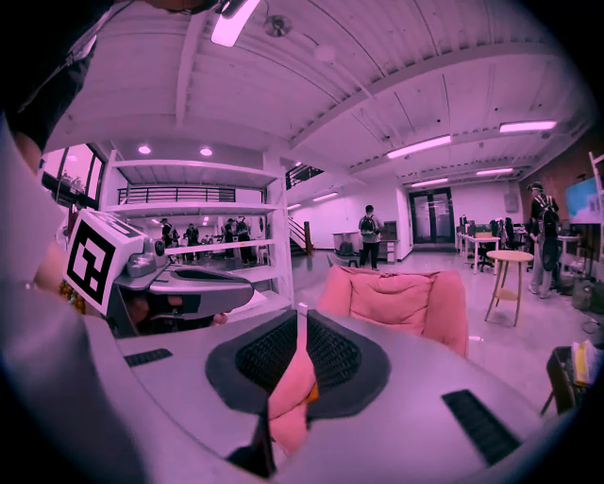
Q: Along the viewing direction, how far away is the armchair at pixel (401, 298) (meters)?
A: 0.53 metres.
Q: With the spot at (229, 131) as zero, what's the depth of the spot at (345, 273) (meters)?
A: -1.11 metres.
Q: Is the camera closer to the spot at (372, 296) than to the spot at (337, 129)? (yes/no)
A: Yes.
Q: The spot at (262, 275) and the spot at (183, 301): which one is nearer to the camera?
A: The spot at (183, 301).
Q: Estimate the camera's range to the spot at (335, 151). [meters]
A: 2.97 metres.
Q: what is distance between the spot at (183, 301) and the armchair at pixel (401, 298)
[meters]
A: 0.72 metres.
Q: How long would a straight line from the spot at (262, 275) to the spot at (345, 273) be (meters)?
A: 1.28 metres.
